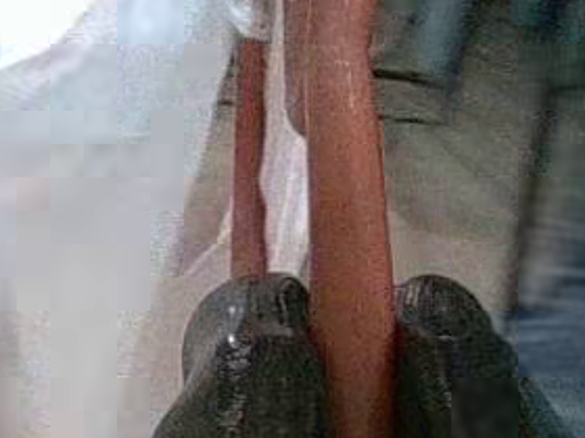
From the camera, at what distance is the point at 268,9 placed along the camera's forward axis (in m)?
0.137

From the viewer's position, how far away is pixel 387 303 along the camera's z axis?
0.079 metres

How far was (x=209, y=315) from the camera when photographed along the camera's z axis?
0.269ft

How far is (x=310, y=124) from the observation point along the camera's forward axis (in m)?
0.085

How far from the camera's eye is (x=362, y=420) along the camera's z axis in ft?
0.240

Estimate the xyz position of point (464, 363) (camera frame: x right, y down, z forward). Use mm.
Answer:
(14, 12, 71)

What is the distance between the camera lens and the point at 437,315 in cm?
7.7

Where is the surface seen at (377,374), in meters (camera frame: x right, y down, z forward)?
(0.007, 0.014, 0.075)

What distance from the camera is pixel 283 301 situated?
0.079 meters

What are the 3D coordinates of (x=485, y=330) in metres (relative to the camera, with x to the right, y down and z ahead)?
(0.017, 0.010, 0.077)

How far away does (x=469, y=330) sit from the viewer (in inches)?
2.98

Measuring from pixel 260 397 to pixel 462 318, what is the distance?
21 millimetres

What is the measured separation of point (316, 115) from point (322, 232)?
0.47 inches

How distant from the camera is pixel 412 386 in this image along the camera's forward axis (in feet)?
0.234
